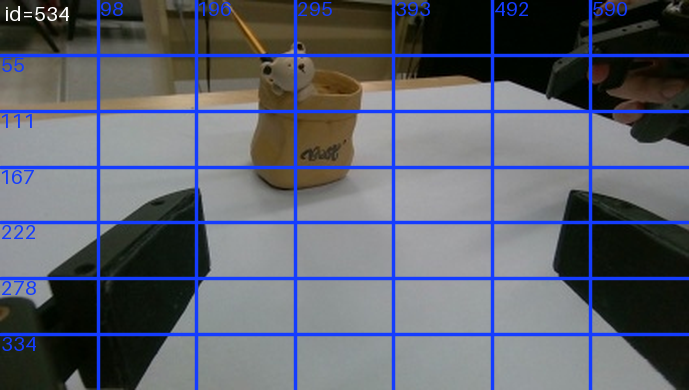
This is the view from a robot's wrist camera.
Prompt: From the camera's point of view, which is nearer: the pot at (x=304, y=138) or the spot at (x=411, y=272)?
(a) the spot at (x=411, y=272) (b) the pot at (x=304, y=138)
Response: a

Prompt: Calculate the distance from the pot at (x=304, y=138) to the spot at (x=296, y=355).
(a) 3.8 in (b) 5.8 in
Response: b

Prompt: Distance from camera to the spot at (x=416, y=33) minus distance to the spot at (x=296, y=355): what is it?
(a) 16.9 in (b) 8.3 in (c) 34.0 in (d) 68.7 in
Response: d

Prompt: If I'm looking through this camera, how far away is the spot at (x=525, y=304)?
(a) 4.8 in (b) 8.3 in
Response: b

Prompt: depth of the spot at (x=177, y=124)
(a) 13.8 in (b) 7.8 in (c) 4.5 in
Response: a

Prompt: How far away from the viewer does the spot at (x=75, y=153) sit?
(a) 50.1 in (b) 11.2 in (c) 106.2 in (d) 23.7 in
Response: b

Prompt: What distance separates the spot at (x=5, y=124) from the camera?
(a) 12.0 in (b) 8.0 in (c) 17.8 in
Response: a

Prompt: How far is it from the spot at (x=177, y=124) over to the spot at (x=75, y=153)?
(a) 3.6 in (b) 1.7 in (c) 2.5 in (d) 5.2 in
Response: a

